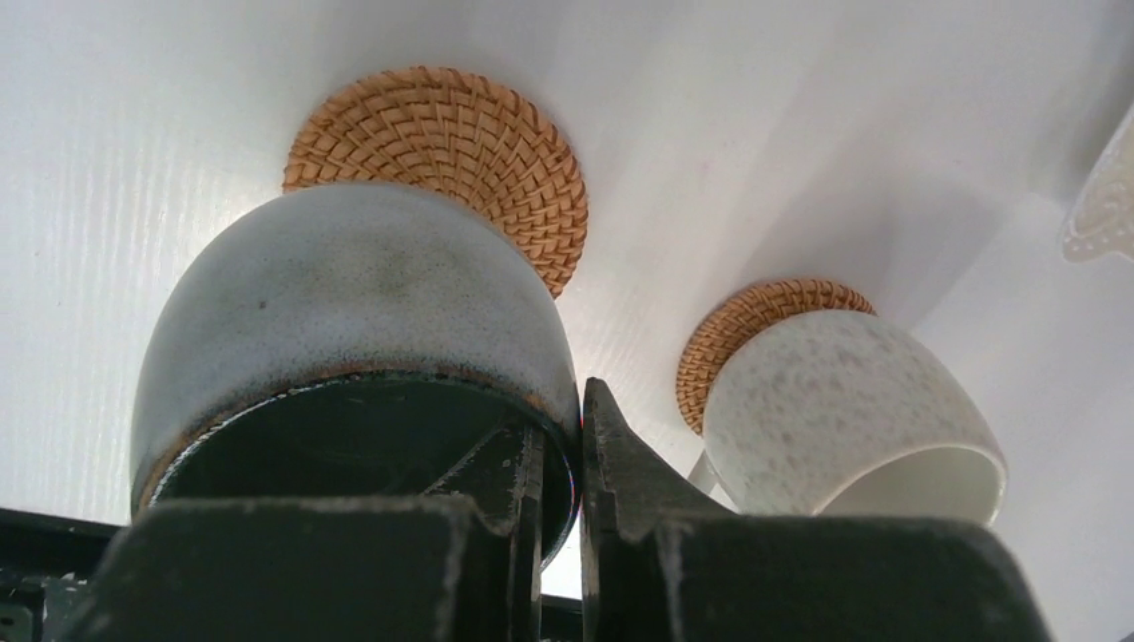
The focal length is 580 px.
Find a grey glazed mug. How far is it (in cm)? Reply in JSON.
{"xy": [364, 290], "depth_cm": 9.8}
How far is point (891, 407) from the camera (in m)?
0.183
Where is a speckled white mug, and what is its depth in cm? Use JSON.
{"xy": [848, 434], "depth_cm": 18.3}
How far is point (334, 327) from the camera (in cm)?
9.3
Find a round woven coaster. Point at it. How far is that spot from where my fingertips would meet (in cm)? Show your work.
Where the fingertips would meet: pixel (565, 386), depth ≈ 14.9 cm
Round woven coaster: pixel (427, 127), depth ≈ 19.2 cm
Forward = object depth − fingertip depth = 19.2 − 14.9 = 4.3 cm
Right of the fingertips ≈ -4.7 cm
Down from the fingertips ≈ -8.1 cm
Straight-line distance = √(forward² + right² + down²) = √(4.3² + (-4.7)² + (-8.1)²) = 10.3 cm
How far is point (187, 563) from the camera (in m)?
0.032
